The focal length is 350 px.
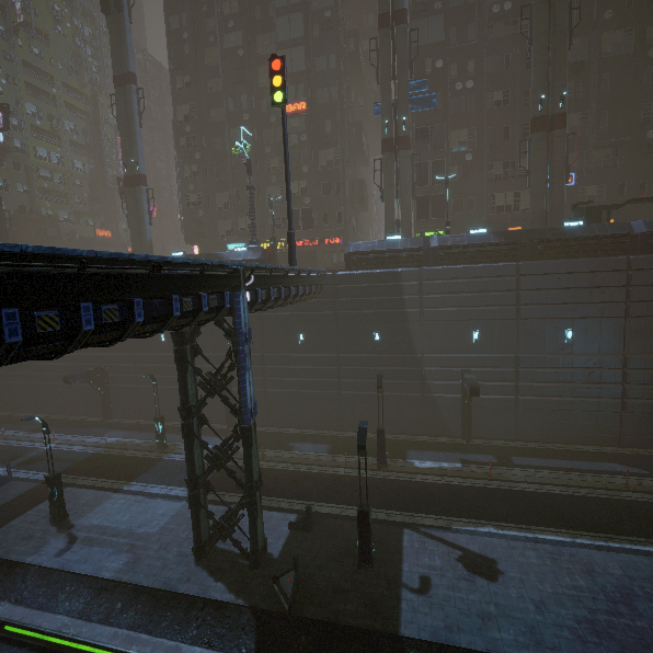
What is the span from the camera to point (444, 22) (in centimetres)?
2960

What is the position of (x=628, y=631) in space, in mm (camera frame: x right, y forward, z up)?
(9452, 11240, -9546)

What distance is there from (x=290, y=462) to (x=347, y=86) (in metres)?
37.0

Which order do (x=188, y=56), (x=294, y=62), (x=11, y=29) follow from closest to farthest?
1. (x=294, y=62)
2. (x=188, y=56)
3. (x=11, y=29)

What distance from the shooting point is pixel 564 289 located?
22.0 meters

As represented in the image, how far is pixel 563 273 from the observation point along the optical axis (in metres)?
21.7

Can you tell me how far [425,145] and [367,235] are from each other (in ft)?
78.2

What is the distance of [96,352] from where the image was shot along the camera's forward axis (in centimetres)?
3172

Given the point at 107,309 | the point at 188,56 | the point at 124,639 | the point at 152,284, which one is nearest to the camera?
the point at 107,309

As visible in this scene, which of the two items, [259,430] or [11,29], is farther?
[11,29]

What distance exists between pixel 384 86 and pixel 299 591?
31.8 metres

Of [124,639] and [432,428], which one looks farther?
[432,428]

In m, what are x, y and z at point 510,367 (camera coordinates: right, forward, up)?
(12.19, 23.40, -2.71)

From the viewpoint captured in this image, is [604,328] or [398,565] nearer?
[398,565]

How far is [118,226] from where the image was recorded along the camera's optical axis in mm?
66692

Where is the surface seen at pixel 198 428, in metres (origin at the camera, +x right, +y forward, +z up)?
(-5.39, 14.89, -4.30)

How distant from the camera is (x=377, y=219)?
2633 inches

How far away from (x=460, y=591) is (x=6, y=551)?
19.5 metres

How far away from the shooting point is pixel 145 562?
1499cm

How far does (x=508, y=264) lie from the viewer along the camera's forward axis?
2235cm

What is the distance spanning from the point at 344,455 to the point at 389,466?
122 inches

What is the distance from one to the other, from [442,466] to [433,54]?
3356 cm

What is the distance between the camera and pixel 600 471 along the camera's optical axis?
1988 cm
